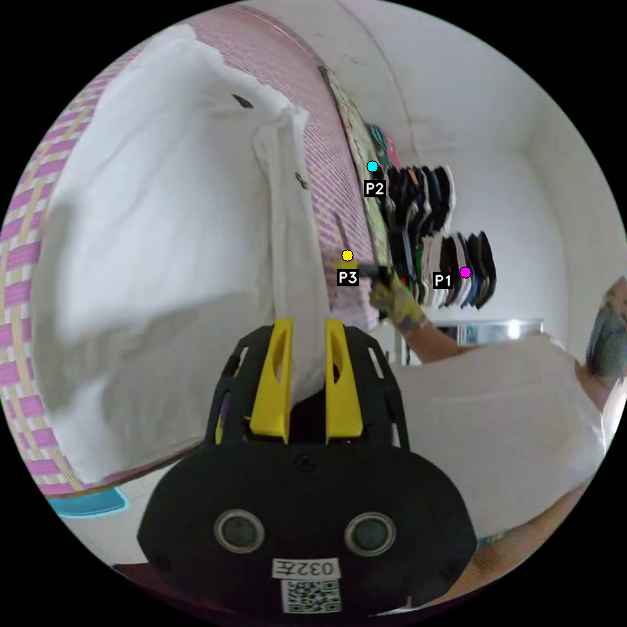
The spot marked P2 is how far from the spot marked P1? 881 mm.
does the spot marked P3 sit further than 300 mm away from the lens Yes.
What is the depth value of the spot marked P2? 931 mm.
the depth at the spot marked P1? 740 mm.
